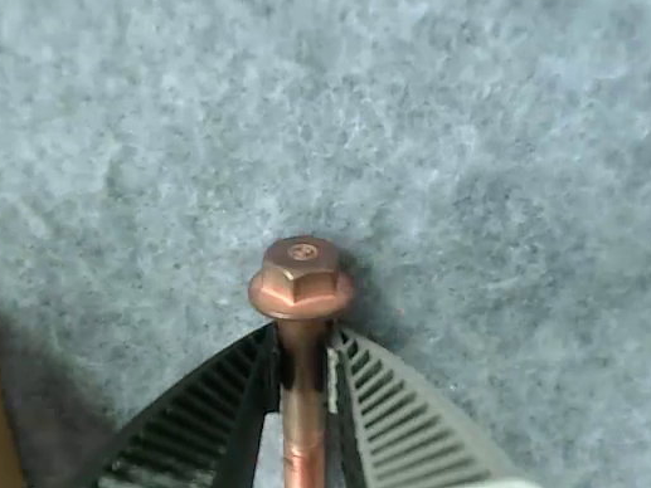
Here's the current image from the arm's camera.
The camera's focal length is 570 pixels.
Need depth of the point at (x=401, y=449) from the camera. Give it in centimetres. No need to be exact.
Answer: 9
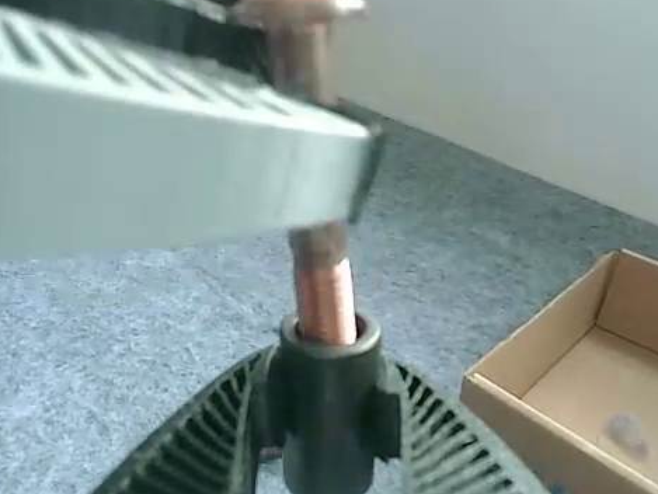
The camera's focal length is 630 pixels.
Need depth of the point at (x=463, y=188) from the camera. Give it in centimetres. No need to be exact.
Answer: 50
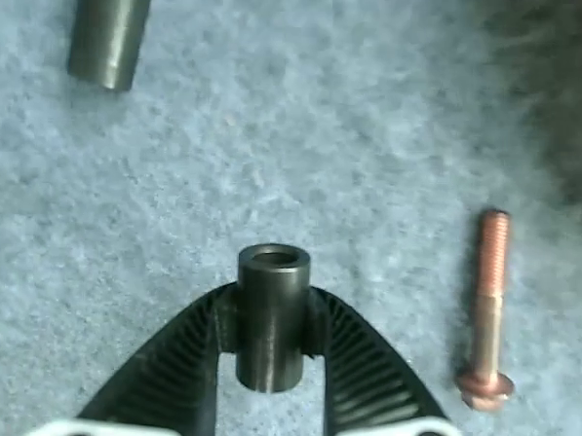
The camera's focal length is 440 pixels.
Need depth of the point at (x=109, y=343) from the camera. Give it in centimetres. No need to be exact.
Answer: 16
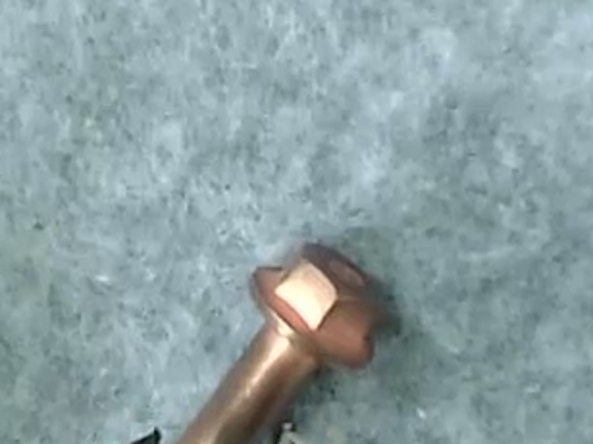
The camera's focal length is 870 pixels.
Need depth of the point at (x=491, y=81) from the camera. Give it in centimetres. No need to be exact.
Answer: 13
